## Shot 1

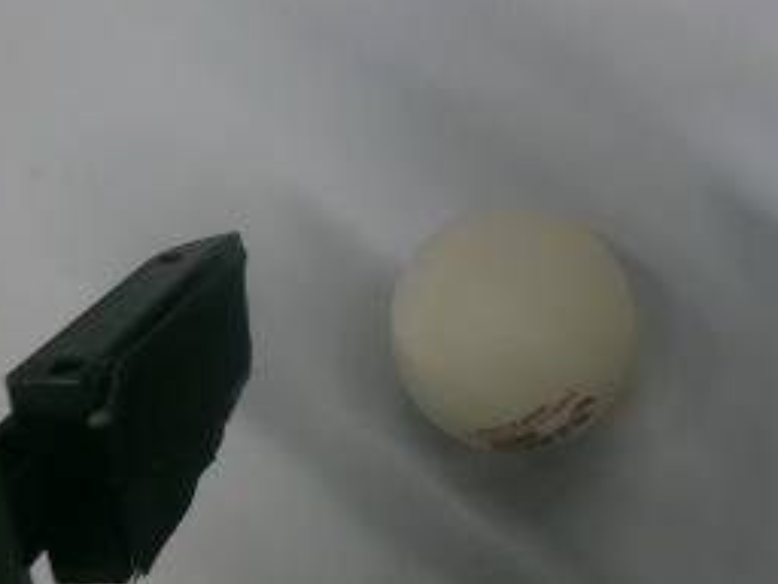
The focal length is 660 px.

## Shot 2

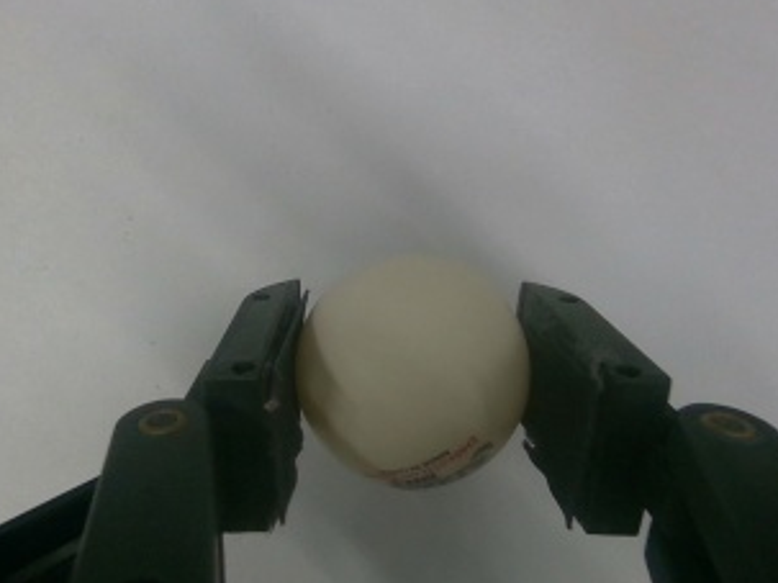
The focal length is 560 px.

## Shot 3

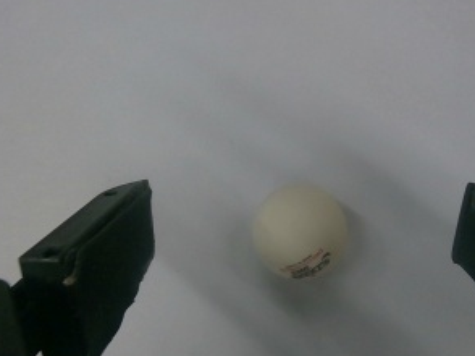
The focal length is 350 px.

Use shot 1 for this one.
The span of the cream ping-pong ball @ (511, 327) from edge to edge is 4 centimeters.
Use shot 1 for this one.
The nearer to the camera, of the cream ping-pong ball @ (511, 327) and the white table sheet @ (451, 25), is the cream ping-pong ball.
